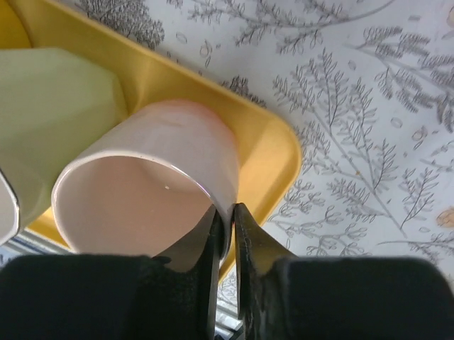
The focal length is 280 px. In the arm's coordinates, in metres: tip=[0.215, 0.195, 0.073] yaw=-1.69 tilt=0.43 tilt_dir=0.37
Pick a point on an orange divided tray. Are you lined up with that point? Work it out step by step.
Orange divided tray: at (150, 78)
Where the gripper would land: (247, 157)
Offset right in the image ~ -0.067 m
Offset up in the image ~ 0.054 m
Image right, in the arm's axes = (cos(yaw), sin(yaw)) = (cos(-1.69), sin(-1.69)) = (-0.119, -0.993)
Image up, in the arm's axes = (-sin(yaw), cos(yaw)) = (0.993, -0.119)
Move = offset right * image right + offset up * image up = -0.067 * (-0.119, -0.993) + 0.054 * (0.993, -0.119) = (0.062, 0.060) m
Target = tip + move = (0.215, 0.195) + (0.062, 0.060) = (0.277, 0.255) m
Distance to move = sqrt(0.062**2 + 0.060**2) = 0.086 m
Lined up (within 0.02 m)? 0.086 >= 0.02, so no
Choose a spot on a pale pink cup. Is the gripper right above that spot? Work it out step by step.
Pale pink cup: at (136, 191)
Where the gripper would land: (247, 157)
Offset right in the image ~ -0.072 m
Offset up in the image ~ -0.016 m
Image right, in the arm's axes = (cos(yaw), sin(yaw)) = (cos(-1.69), sin(-1.69)) = (-0.119, -0.993)
Image up, in the arm's axes = (-sin(yaw), cos(yaw)) = (0.993, -0.119)
Move = offset right * image right + offset up * image up = -0.072 * (-0.119, -0.993) + (-0.016) * (0.993, -0.119) = (-0.007, 0.073) m
Target = tip + move = (0.215, 0.195) + (-0.007, 0.073) = (0.208, 0.268) m
Distance to move = sqrt((-0.007)**2 + 0.073**2) = 0.073 m
Lined up (within 0.02 m)? 0.073 >= 0.02, so no
